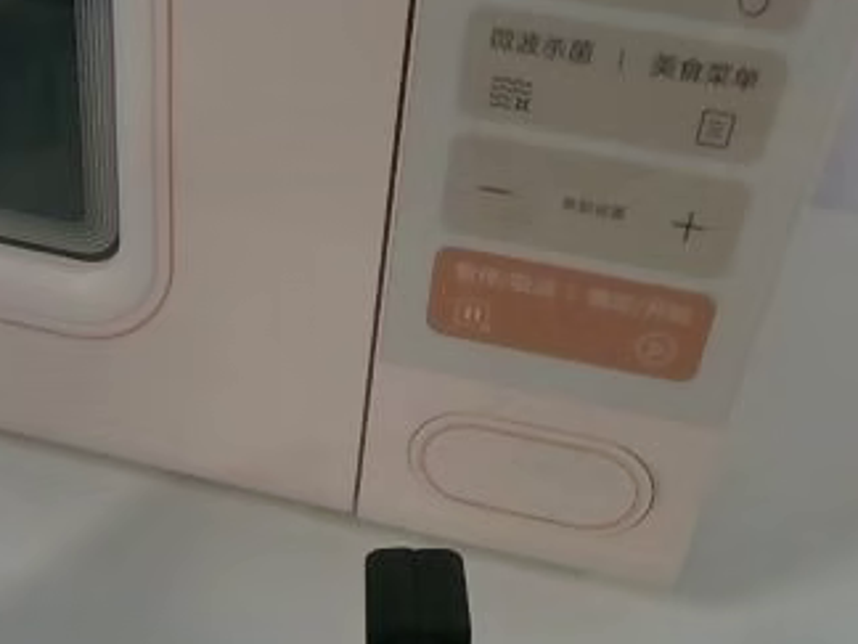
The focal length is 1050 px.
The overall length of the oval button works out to 56 mm.
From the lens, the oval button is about 245 mm away.
